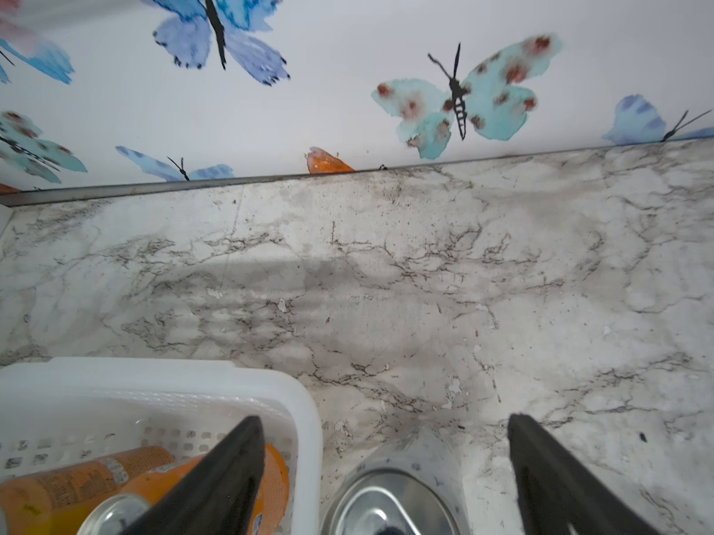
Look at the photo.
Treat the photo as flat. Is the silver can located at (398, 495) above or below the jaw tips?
Below

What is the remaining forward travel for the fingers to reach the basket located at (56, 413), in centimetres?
About 9 centimetres

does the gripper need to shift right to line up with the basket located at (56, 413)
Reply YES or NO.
NO

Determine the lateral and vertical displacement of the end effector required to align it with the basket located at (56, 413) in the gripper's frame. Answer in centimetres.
Left: 25 centimetres, down: 11 centimetres

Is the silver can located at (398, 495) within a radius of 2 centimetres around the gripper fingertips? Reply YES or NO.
NO

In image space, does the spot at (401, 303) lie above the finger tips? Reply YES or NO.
YES

